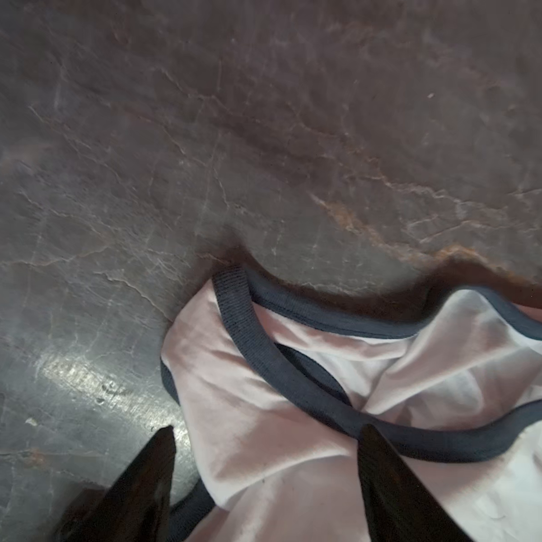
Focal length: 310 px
Lining my fingers up with the navy-edged strap near 240,287 takes a sideways move of 0.4 inches left.
The cloth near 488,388 sits 7.6 inches from the gripper's fingertips.
The gripper's remaining advance to be level with the navy-edged strap near 240,287 is 2.7 inches.
